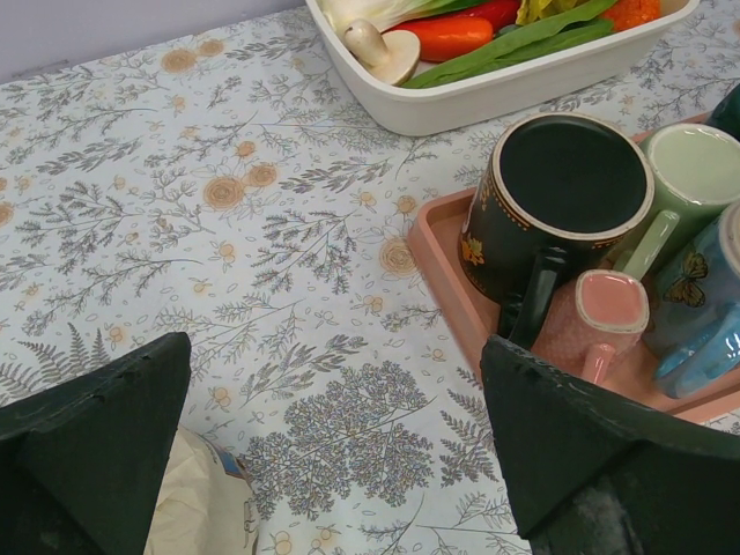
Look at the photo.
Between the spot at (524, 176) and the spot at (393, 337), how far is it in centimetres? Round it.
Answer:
16 centimeters
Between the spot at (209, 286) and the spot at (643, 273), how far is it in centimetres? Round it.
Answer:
34 centimeters
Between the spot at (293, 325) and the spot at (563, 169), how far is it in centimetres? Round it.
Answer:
23 centimeters
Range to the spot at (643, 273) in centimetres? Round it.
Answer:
37 centimeters
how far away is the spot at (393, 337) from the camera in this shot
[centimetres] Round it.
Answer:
41 centimeters
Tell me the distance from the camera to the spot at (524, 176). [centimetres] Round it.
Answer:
33 centimeters
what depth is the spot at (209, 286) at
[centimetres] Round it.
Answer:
43 centimeters
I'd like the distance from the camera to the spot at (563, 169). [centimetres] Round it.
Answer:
33 centimeters
